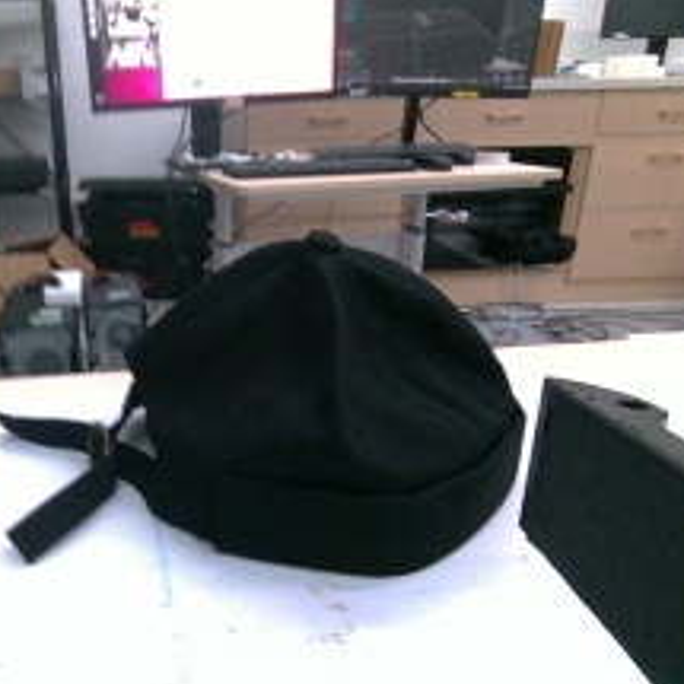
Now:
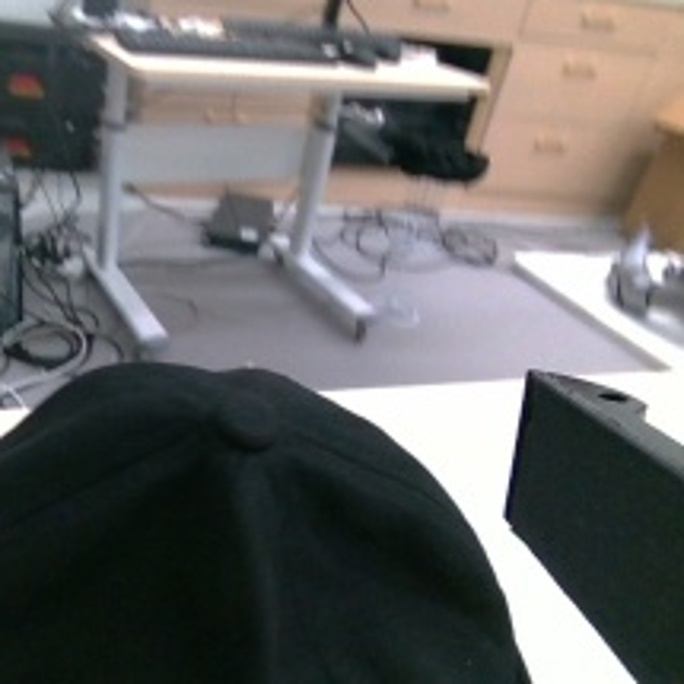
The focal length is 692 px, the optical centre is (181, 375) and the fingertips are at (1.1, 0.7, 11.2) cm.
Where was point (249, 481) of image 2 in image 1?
[328, 265]
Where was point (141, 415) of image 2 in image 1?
[259, 255]
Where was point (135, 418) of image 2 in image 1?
[255, 258]
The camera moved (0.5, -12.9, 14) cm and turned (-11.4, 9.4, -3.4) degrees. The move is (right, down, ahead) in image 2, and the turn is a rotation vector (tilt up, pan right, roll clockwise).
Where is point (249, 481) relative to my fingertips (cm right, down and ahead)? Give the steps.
Match in image 1: (328, 265)
Lens distortion: small
Corrected for the turn = (328, 265) rotated by (11.4, -9.4, 3.4) degrees = (227, 127)
Shift in y = 127 − 481 = -354 px
Pixels from centre = 127 − 375 = -248 px
Depth = (focal length × move down − pixels from centre × move ahead) / shift = (692 × (-12.9) − (-248) × 14) / (-354) = (-8926.8 − (-3472)) / (-354) = -5454.8 / (-354) = 15.4 cm
Right of the camera = (x − centre x) × depth / focal length = (249 − 181) × 15.4 / 692 = 1.5 cm
Down from the camera = (y − centre y) × depth / focal length = (481 − 375) × 15.4 / 692 = 2.4 cm
From the fingertips = (right, down, depth) − fingertips = (1.5, 2.4, 15.4) − (1.1, 0.7, 11.2) = (0.4, 1.7, 4.2) cm
Is that point where the fingertips would close? no
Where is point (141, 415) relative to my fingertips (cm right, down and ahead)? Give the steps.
Match in image 1: (259, 255)
Lens distortion: small
Corrected for the turn = (259, 255) rotated by (11.4, -9.4, 3.4) degrees = (158, 109)
Shift in y = 109 − 415 = -306 px
Pixels from centre = 109 − 375 = -266 px
Depth = (focal length × move down − pixels from centre × move ahead) / shift = (692 × (-12.9) − (-266) × 14) / (-306) = (-8926.8 − (-3724)) / (-306) = -5202.8 / (-306) = 17.0 cm
Right of the camera = (x − centre x) × depth / focal length = (141 − 181) × 17.0 / 692 = -1.0 cm
Down from the camera = (y − centre y) × depth / focal length = (415 − 375) × 17.0 / 692 = 1.0 cm
From the fingertips = (right, down, depth) − fingertips = (-1.0, 1.0, 17.0) − (1.1, 0.7, 11.2) = (-2.1, 0.3, 5.8) cm
Is that point where the fingertips would close? no
